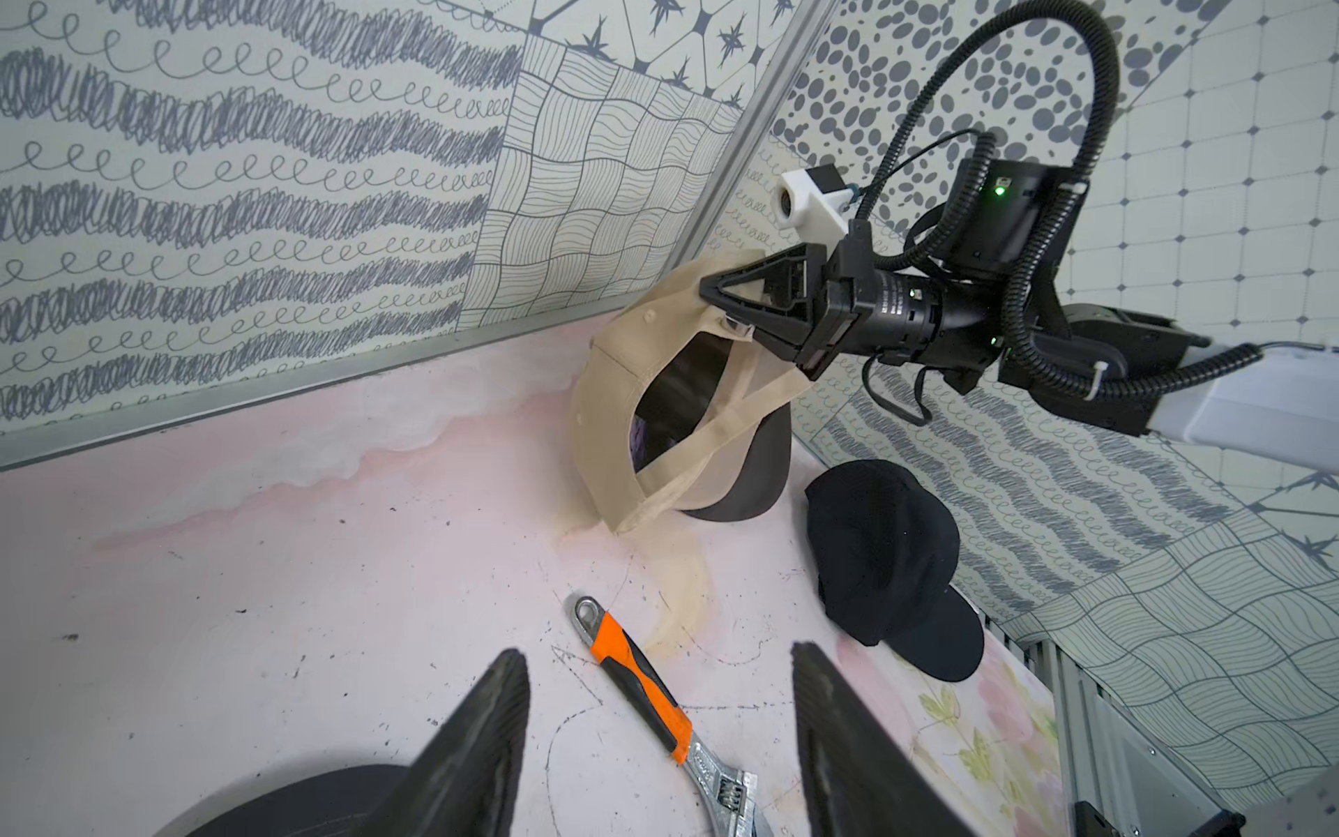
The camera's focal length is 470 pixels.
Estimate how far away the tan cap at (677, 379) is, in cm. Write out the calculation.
Physical size ≈ 18.1 cm
Opposite edges: (646, 293), (720, 498)
Size in the image = √((720 − 646)² + (498 − 293)²) = 218 px
Depth = focal length × physical size ÷ size in the image = 470 × 18.1 ÷ 218 = 39.0 cm
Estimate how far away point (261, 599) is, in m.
0.27
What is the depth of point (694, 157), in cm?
63.1
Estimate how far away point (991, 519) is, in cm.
64.0
